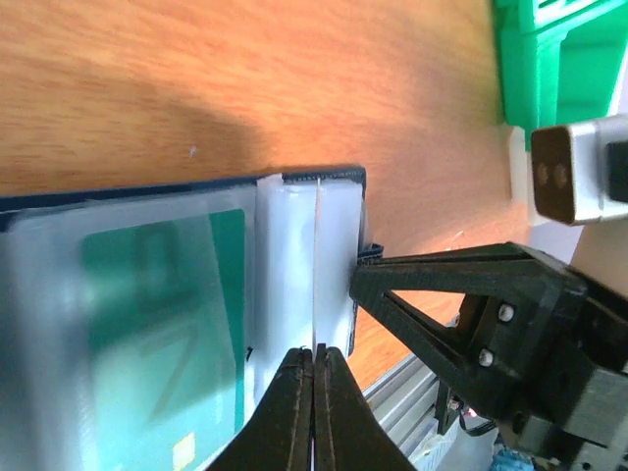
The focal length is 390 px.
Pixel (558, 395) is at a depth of 135 mm.
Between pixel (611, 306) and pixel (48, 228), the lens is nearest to pixel (48, 228).
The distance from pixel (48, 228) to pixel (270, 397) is 59 mm.
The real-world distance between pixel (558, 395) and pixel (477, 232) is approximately 258 mm.
